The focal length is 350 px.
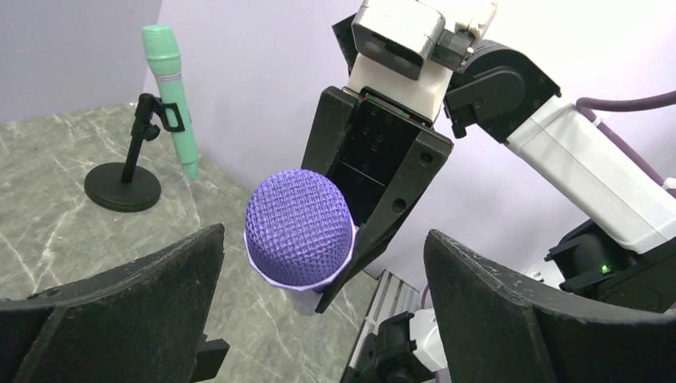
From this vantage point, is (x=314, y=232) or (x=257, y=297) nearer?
(x=314, y=232)

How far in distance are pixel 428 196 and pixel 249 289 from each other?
379 mm

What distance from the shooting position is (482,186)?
0.64 metres

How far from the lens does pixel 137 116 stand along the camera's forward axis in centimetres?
51.4

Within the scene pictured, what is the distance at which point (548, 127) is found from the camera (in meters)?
0.28

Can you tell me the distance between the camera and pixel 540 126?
0.916ft

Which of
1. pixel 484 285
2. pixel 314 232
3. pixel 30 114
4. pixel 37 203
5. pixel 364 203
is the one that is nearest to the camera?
pixel 484 285

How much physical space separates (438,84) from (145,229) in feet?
1.74

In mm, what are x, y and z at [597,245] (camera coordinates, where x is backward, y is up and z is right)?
(-353, -53, 270)

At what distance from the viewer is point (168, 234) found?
0.57 meters

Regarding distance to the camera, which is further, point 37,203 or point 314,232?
point 37,203

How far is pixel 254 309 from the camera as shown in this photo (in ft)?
1.78

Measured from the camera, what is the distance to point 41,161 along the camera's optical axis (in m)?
0.56

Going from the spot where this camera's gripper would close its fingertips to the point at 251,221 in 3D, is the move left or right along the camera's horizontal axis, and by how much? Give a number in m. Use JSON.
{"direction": "left", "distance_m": 0.029}

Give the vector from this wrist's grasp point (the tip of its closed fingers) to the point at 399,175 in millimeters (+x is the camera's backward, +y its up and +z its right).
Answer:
(-55, 28, 43)

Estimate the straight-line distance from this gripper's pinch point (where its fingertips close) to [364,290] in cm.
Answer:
58.8

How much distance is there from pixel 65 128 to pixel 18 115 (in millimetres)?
66

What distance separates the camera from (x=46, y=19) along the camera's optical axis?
1.814 feet

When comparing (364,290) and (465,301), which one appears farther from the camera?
(364,290)

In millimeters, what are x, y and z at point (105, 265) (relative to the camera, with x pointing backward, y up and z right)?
(-480, -101, -326)

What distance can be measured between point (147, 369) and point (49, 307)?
0.123 feet

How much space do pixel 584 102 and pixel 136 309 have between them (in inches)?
13.12

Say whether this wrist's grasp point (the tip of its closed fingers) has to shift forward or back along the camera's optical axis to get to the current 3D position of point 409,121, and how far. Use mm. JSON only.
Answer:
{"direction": "forward", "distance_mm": 54}

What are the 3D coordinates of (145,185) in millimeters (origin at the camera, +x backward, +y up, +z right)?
(-608, 14, -340)

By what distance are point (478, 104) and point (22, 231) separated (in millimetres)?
581

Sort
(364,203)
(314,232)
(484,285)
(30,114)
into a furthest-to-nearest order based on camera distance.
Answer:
(30,114), (364,203), (314,232), (484,285)

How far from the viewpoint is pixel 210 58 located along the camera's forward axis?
0.73 metres
